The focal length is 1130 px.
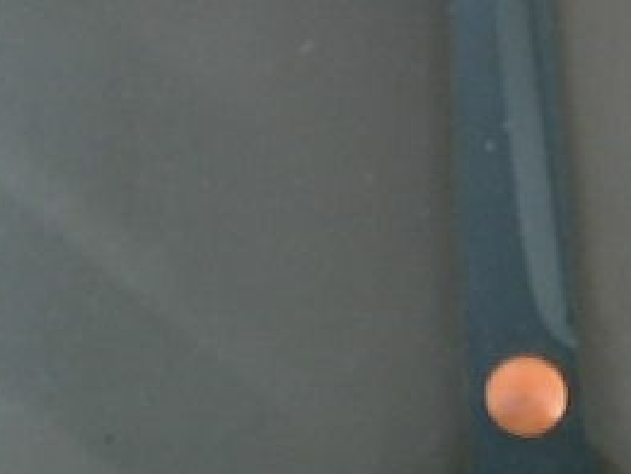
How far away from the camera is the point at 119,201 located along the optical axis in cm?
14.9

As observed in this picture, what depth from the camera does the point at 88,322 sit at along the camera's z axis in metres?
0.151

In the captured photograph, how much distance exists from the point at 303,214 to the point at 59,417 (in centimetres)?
4.3

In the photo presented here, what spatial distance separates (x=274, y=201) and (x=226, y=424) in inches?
1.19

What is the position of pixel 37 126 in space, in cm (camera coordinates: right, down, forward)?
(-3.5, -1.4, 14.9)

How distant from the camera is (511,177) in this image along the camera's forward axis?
136 millimetres

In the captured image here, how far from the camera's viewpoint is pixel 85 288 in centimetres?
15.1

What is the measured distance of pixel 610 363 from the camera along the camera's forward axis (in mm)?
140

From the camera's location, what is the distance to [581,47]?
0.444 ft

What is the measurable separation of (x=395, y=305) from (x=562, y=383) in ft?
0.077

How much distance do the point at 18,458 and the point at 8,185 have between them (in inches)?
1.44

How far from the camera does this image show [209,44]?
14.4cm

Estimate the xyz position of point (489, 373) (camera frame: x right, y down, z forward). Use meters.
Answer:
(0.022, 0.017, 0.139)

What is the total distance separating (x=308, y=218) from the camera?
0.144 meters

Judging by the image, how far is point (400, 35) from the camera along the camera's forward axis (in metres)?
0.139

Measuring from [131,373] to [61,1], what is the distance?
48 millimetres

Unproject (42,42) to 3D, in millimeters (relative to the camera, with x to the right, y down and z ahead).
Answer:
(-34, -24, 148)

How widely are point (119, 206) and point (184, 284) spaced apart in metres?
0.013
